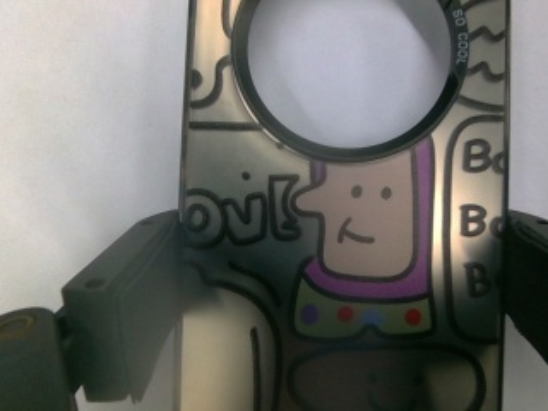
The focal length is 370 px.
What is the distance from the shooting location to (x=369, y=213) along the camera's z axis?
0.250 feet

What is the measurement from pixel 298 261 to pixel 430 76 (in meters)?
0.062

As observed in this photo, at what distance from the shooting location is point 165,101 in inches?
4.07

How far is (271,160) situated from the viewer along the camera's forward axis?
0.258 feet

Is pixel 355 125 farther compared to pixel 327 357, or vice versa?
pixel 355 125

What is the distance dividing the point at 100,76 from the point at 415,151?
8.6cm

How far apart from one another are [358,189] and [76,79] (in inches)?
3.29

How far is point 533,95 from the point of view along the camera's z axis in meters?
0.093

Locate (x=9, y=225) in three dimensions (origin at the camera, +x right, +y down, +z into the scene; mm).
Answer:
(-73, 5, 108)

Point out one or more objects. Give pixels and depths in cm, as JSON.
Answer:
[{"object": "case", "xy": [351, 223], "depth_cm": 7.6}]

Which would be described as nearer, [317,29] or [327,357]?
[327,357]

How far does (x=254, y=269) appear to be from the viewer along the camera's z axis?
7.9cm

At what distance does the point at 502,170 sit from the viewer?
7.4cm

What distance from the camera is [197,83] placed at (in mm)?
81

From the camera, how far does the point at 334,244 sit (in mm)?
77

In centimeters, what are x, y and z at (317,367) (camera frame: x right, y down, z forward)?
(0.9, 3.4, 7.7)

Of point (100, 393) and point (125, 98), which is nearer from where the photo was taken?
point (100, 393)

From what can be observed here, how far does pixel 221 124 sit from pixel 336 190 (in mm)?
28
